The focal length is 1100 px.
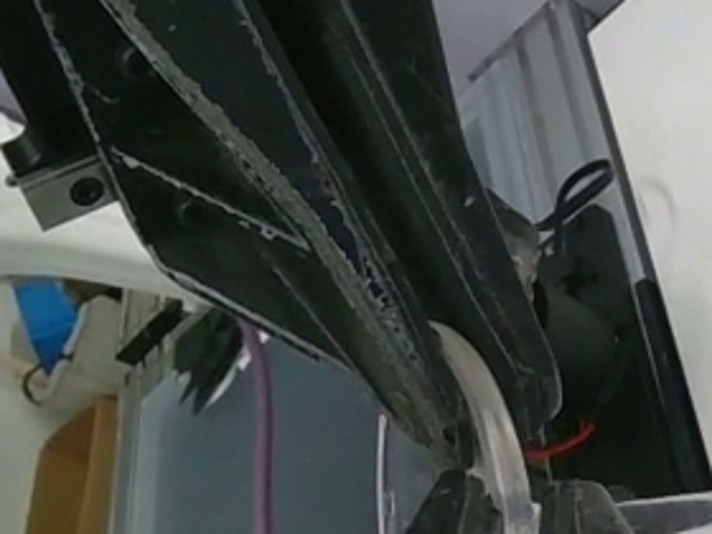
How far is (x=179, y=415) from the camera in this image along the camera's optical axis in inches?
37.56

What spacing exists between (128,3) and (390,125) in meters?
0.038

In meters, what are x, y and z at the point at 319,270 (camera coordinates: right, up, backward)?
(-0.005, -0.001, -0.174)

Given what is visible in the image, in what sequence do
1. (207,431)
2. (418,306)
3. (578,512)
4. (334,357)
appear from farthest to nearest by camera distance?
(207,431) → (334,357) → (418,306) → (578,512)

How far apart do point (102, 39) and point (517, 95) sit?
56.7cm

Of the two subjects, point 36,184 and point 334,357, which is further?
point 36,184

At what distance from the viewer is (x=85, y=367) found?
8.763ft

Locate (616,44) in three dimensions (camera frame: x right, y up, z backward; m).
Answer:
(0.161, 0.136, -0.669)

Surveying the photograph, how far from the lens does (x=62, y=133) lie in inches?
8.08

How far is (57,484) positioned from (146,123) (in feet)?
8.382

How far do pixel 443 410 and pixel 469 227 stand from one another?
1.04 inches

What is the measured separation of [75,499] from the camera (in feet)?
8.163

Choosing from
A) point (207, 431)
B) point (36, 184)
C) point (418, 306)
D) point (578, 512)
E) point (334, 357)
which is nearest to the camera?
point (578, 512)

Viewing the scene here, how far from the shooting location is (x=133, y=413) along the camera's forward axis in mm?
1050

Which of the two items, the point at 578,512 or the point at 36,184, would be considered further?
the point at 36,184

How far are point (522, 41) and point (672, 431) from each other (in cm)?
33.9

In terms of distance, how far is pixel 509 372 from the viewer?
6.12 inches

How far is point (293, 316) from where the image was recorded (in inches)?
7.27

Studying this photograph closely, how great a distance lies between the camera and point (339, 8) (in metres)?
0.157

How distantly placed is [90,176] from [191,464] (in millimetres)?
727

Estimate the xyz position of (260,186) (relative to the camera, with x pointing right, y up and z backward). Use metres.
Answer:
(-0.013, 0.012, -0.173)

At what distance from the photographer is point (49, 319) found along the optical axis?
274.4cm

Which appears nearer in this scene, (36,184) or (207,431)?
(36,184)
